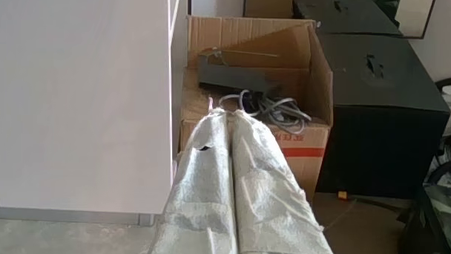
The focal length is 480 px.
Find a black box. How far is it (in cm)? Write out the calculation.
Pixel: (391, 110)
Edges: (334, 115), (448, 117)
Size in pixels = sqrt((448 - 334)**2 + (117 - 115)**2) = 114 px
Actual size ~ 23.4 cm
Distance from the camera = focal length * actual size / size in pixels = 480 * 23.4 / 114 = 98.5 cm
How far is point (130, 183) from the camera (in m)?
0.910
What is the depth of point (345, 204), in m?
1.141
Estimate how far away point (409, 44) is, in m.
1.265
